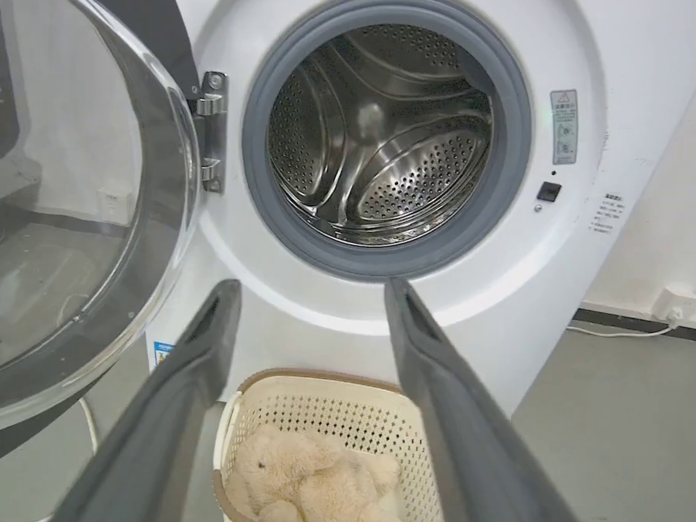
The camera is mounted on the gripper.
Suppose a radar at the camera lens pinged once. Would the echo off the wall socket arrive after the echo off the beige plush toy?
Yes

Would moving the wall socket leftward in the camera view bring it horizontally closer to the beige plush toy?
Yes

A helper must lay a rope straight from the camera to one object. Which requires the shortest rope, the beige plush toy or the wall socket?
The beige plush toy

Keeping the wall socket visible while masking the beige plush toy, from which side of the image should a card slide in: right or left?
Left

